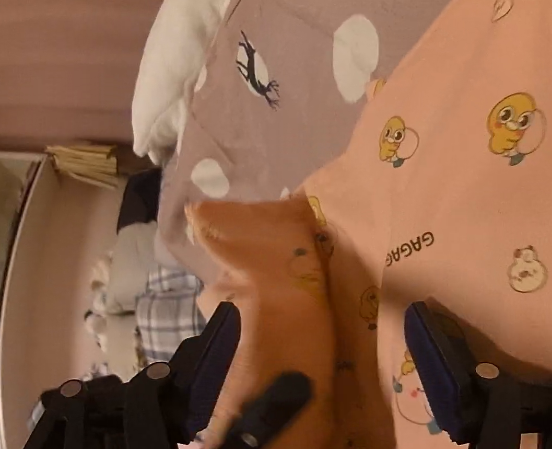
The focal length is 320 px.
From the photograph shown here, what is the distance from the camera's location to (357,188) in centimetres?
17.7

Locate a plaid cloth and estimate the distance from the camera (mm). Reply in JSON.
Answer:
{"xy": [164, 311], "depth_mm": 961}

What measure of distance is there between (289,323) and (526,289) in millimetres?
115

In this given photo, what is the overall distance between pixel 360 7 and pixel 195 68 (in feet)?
1.285

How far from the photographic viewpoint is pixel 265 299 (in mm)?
164

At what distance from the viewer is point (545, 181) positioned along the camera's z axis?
6.9 centimetres

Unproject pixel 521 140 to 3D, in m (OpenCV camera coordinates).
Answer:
(0.077, -0.027, 0.077)

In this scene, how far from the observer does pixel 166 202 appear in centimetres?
61.4

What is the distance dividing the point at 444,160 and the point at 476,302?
56 millimetres

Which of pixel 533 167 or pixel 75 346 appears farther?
pixel 75 346

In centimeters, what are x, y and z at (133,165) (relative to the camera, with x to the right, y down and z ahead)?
(-82.1, -33.1, 169.2)

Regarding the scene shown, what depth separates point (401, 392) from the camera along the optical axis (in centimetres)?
12.1

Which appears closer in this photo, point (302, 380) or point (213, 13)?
point (302, 380)

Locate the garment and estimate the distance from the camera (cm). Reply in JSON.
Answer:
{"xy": [535, 207], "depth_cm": 7.3}

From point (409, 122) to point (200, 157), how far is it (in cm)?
40.1

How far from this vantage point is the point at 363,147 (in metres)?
0.173

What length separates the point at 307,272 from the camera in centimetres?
18.2

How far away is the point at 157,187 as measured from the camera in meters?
1.407

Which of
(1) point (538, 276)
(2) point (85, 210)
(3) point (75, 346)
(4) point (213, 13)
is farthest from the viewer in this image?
(2) point (85, 210)
